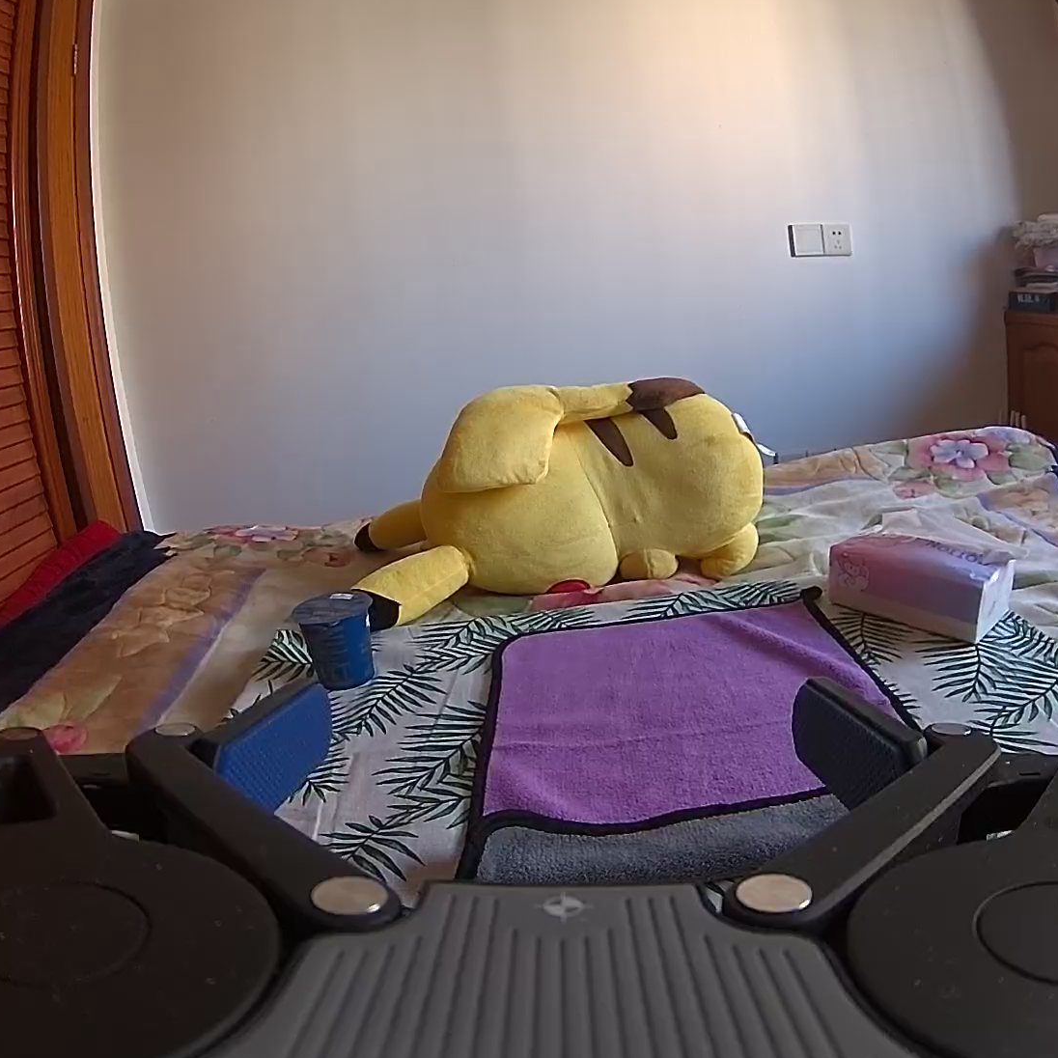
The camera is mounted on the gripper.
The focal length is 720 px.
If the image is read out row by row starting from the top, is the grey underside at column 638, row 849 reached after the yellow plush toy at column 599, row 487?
yes
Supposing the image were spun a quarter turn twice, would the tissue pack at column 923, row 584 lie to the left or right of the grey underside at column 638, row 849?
left
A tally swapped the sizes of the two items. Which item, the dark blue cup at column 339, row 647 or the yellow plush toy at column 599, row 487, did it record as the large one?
the dark blue cup
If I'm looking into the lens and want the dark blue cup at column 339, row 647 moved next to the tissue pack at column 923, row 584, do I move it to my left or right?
left
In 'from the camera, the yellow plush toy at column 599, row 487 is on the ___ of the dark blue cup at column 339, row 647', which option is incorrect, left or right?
left
